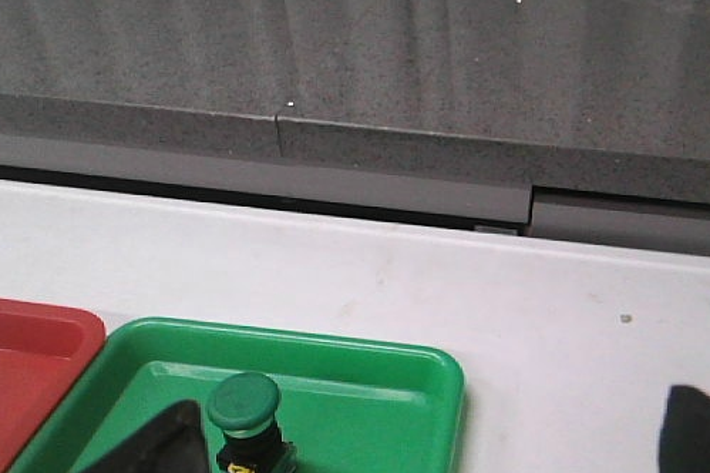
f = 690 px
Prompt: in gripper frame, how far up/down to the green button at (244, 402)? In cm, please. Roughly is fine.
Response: Down 13 centimeters

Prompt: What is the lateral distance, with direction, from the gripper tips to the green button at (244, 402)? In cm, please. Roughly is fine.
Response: Left 10 centimeters

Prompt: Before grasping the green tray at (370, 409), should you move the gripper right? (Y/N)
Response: N

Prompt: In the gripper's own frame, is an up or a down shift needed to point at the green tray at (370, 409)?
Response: Down

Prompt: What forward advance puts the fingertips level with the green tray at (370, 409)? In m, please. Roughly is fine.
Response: Around 0.30 meters

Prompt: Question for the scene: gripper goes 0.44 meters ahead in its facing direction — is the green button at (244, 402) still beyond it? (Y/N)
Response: N

